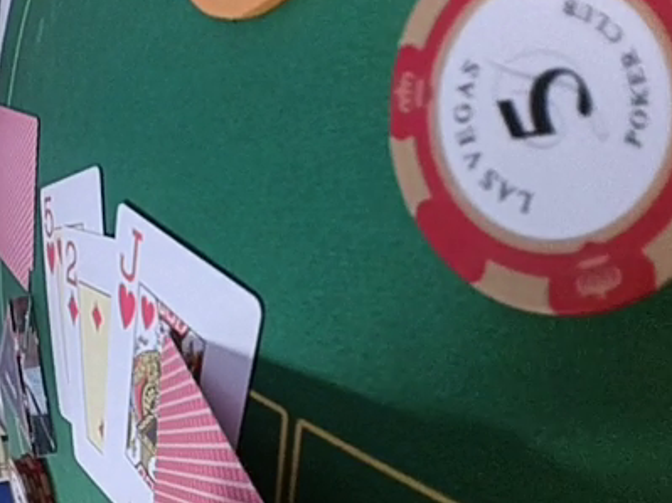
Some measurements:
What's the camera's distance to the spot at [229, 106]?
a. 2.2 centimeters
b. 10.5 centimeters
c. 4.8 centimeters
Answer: b.
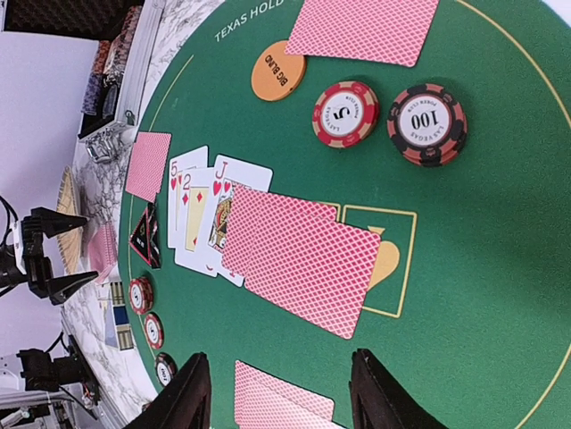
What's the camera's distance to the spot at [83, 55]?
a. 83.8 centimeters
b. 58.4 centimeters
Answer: b.
